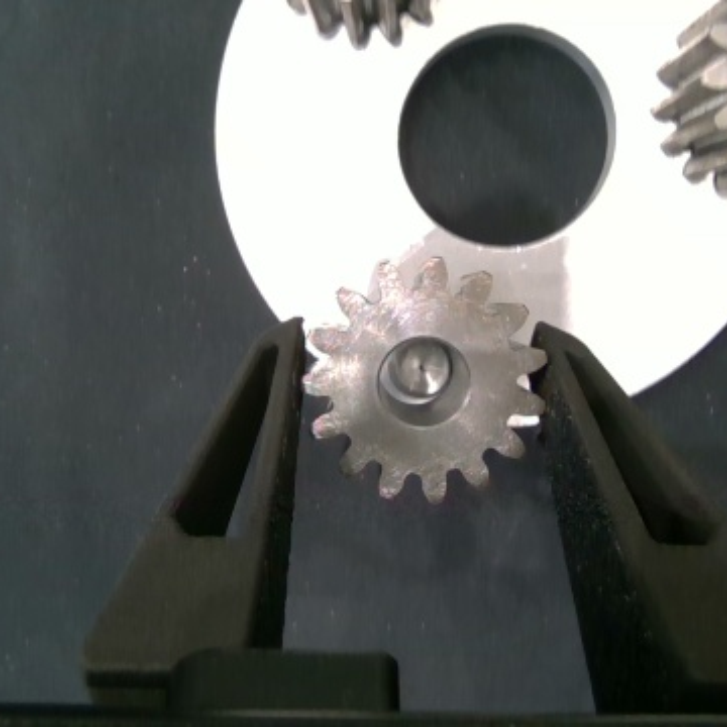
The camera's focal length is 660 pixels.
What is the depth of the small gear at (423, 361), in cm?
11.1
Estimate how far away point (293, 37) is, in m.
0.15
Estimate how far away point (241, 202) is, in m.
0.15
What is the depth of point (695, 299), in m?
0.15
